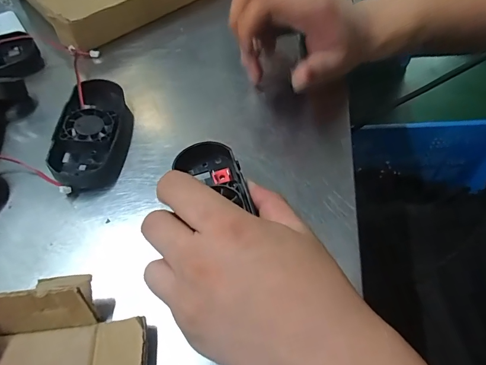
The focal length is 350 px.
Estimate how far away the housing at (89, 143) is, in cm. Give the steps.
Opposite edges: (111, 81), (74, 192)
Real size ≈ 10.2 cm
Size in the image = sqrt((111 - 74)^2 + (192 - 81)^2) = 117 px
Distance from the camera = focal length * real size / size in the image = 350 * 10.2 / 117 = 30.5 cm
